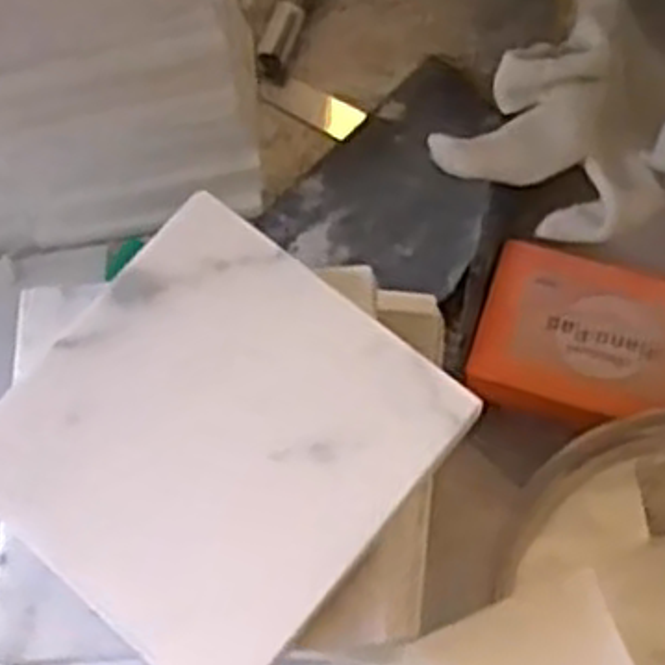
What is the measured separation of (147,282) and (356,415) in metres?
0.07

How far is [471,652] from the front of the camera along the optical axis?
1.165 ft

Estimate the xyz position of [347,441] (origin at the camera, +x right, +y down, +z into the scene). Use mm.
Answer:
(4, 28, 315)

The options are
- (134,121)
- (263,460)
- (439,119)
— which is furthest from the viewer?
(439,119)

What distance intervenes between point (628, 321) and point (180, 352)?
20.3 centimetres

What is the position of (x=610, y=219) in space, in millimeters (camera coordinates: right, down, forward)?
(103, -42, 448)

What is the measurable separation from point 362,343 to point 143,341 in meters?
0.06

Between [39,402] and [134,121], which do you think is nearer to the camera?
[39,402]

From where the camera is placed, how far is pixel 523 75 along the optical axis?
46.3cm

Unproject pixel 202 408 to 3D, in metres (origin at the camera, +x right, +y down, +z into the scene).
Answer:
(-0.034, 0.019, 0.323)

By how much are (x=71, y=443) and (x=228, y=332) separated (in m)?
0.05

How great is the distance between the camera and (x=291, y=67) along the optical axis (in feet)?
1.89

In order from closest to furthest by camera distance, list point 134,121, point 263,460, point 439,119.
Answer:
point 263,460
point 134,121
point 439,119

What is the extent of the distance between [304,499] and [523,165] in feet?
0.67

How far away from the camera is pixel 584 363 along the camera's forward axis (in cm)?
46.1

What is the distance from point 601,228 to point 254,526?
200mm

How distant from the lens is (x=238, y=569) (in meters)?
0.31

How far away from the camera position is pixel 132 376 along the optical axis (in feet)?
1.08

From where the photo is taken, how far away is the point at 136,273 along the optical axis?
13.31 inches

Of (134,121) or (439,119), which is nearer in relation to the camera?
(134,121)

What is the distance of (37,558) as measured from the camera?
325 millimetres

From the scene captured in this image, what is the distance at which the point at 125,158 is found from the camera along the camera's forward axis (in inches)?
19.54
